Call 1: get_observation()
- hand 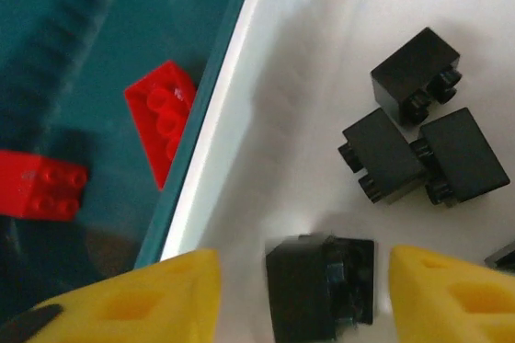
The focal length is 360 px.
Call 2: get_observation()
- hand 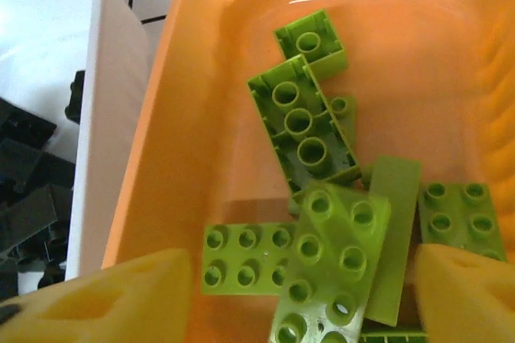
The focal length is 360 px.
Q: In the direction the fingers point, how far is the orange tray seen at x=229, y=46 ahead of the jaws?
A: Roughly 0.150 meters ahead of the tips.
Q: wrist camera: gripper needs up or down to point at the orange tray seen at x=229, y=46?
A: Needs to go up.
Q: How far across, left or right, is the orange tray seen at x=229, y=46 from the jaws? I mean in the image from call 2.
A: Around 0.041 meters left.
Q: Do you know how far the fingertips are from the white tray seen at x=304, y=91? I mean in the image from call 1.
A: Approximately 0.108 meters.
